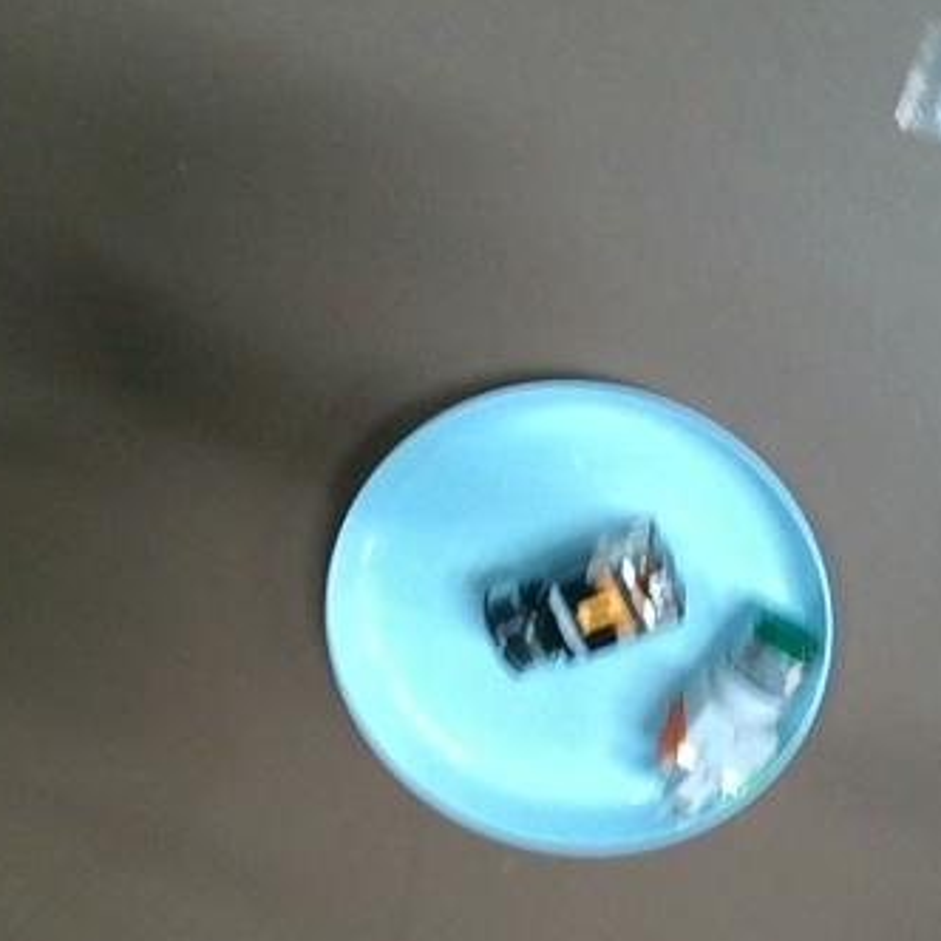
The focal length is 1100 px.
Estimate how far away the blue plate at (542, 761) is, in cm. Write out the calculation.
Real size ≈ 18.5 cm
Edge pixels: (327, 619), (831, 619)
Apparent size = 831 − 327 = 504 px
Depth = focal length × real size ÷ apparent size = 1100 × 18.5 ÷ 504 = 40.4 cm
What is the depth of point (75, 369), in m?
0.407
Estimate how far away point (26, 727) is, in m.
0.471
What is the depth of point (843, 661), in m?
0.407
